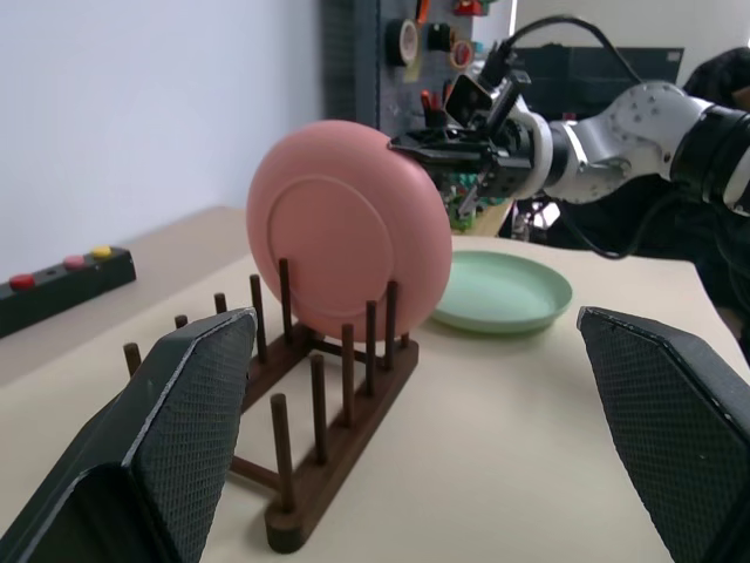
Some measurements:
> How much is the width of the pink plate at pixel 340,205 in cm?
15.9
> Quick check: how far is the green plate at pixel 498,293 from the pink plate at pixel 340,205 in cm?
26.5
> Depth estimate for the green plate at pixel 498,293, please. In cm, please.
51.1
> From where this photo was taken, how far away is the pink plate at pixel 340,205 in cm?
30.9
